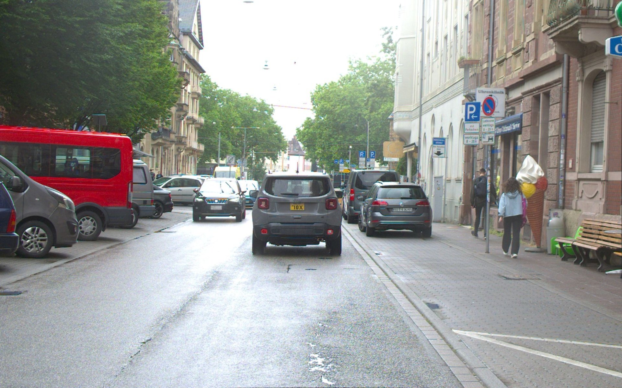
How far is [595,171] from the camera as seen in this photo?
73.5 ft

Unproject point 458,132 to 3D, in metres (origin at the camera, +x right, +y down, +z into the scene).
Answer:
(5.80, -2.23, 43.19)

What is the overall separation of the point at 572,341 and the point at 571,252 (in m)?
11.8

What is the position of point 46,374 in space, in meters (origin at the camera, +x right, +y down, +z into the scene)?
(-1.97, 1.38, 8.34)

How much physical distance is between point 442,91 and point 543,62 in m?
22.0

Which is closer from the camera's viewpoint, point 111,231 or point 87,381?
point 87,381

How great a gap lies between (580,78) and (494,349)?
14.6 m

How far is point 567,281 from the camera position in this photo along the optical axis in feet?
54.3

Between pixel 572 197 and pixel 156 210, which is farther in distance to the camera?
pixel 156 210

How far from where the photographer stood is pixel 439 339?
10.5 meters

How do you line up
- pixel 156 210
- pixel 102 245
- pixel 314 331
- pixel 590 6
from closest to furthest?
1. pixel 314 331
2. pixel 590 6
3. pixel 102 245
4. pixel 156 210

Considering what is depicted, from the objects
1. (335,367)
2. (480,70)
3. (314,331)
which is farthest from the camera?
(480,70)

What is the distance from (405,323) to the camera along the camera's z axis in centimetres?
1186

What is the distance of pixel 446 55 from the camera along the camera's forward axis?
48874 mm

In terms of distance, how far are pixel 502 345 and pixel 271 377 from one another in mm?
2749

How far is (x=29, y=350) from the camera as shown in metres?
9.45

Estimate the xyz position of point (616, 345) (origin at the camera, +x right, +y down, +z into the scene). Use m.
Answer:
(2.84, 1.43, 10.24)

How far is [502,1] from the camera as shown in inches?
1322

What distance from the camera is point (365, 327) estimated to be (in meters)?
11.5

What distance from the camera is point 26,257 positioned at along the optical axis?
769 inches

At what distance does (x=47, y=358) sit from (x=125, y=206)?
645 inches

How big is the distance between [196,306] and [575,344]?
475 centimetres

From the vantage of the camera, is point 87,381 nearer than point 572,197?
Yes
